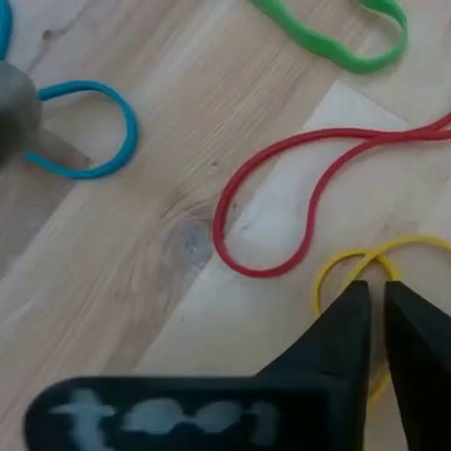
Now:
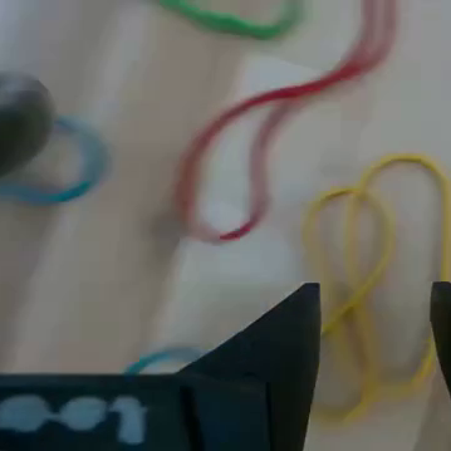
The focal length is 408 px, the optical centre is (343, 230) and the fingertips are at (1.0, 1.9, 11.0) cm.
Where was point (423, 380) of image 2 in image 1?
out of view
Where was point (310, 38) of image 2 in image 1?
[404, 86]
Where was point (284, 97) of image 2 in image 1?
[362, 138]
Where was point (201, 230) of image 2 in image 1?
[229, 258]
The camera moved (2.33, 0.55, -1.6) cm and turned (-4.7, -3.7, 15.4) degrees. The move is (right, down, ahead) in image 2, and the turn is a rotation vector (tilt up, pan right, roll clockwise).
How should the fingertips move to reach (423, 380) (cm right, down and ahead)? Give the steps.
Match in image 1: out of view, so can't triangulate
Depth ≈ 12.3 cm
Right of the camera = (x − centre x) × depth / focal length = (423 − 343) × 12.3 / 408 = 2.4 cm
Down from the camera = (y − centre y) × depth / focal length = (380 − 230) × 12.3 / 408 = 4.5 cm
From the fingertips = (right, down, depth) − fingertips = (2.4, 4.5, 12.3) − (1.0, 1.9, 11.0) = (1.4, 2.6, 1.3) cm
Is that point where the fingertips would close? no
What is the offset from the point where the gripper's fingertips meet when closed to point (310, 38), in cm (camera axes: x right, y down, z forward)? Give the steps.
Match in image 1: (404, 86)
Lens distortion: small
Without the rotation = (404, 86) rotated by (4.7, 3.7, -15.4) degrees = (386, 31)
Parallax in x = 386 − 310 = 76 px
Pixels from centre = 386 − 343 = 43 px
Depth = (focal length × move right − pixels from centre × move ahead) / parallax = (408 × 2.33 − 43 × (-1.6)) / 76 = (950.64 − (-68.8)) / 76 = 1019.44 / 76 = 13.4 cm
Right of the camera = (x − centre x) × depth / focal length = (310 − 343) × 13.4 / 408 = -1.1 cm
Down from the camera = (y − centre y) × depth / focal length = (38 − 230) × 13.4 / 408 = -6.3 cm
From the fingertips = (right, down, depth) − fingertips = (-1.1, -6.3, 13.4) − (1.0, 1.9, 11.0) = (-2.1, -8.2, 2.4) cm
Is that point where the fingertips would close? no
